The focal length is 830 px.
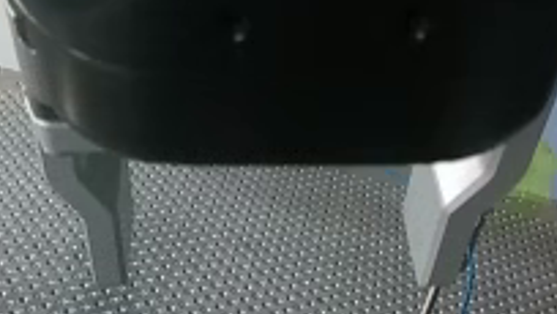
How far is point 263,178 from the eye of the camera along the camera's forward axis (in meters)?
0.961

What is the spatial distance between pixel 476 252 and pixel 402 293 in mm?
138

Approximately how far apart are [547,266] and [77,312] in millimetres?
514

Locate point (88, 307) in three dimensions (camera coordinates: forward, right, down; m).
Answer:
(0.691, -0.162, 0.128)

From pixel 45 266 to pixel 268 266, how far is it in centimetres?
21.5

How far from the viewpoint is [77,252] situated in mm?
757

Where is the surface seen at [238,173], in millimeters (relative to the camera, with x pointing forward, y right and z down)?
(962, -46, 19)

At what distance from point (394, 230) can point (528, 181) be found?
253 millimetres

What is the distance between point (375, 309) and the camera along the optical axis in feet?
2.549

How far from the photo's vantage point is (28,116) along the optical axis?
98.0 cm

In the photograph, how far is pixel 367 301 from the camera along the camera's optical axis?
786mm

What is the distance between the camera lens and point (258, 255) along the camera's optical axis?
2.684 feet

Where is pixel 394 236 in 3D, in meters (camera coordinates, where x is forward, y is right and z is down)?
(0.906, 0.125, 0.086)

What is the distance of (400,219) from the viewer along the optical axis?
0.941 m

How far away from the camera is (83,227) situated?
2.610 feet

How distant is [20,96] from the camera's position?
102.1 cm
